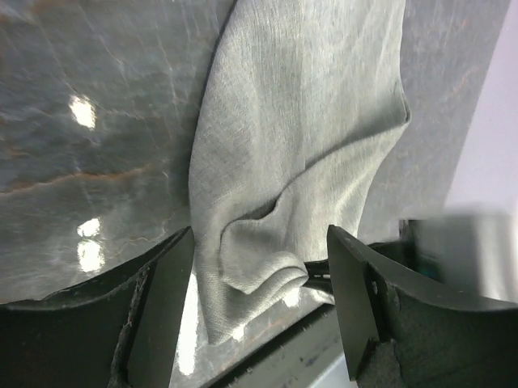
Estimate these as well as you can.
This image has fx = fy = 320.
You're trying to reach the cloth @ (304, 112). Move left or right?
Right.

tcp to the cloth @ (304, 112) along the approach axis, how far
No need to be exact.
122 mm.

